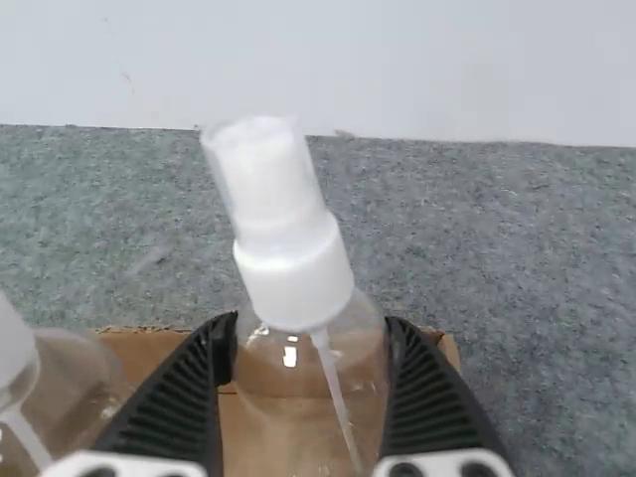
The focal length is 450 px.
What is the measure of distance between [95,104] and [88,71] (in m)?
0.03

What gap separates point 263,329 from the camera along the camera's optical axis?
116 mm

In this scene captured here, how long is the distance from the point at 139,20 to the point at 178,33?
0.02 meters

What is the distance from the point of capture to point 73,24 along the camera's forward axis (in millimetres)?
270

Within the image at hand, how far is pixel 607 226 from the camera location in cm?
26.7

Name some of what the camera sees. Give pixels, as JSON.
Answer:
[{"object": "held bottle", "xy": [288, 257]}]

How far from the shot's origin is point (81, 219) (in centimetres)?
28.1

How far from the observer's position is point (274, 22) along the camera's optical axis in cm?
25.5

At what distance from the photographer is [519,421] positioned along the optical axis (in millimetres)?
208

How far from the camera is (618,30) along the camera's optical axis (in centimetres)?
23.7

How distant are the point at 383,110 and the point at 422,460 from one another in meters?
0.25

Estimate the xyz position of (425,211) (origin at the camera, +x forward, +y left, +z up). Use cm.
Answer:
(27.2, -6.7, 1.5)

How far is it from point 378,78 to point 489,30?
6.5 cm

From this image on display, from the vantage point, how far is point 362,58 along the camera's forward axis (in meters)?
0.27

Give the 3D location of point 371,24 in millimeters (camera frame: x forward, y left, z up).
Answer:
(250, -31, 117)
